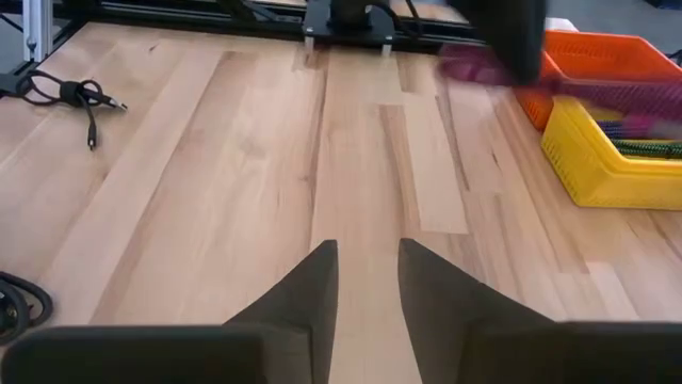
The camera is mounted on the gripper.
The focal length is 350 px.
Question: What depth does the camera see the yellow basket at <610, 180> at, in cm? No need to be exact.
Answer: about 28 centimeters

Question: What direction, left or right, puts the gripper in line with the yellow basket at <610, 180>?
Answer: right

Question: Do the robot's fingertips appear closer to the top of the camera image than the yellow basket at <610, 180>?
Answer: no

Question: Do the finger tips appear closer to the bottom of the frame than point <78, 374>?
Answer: no

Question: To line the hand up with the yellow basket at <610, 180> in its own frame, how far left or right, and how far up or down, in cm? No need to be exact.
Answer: right 22 centimeters; down 3 centimeters

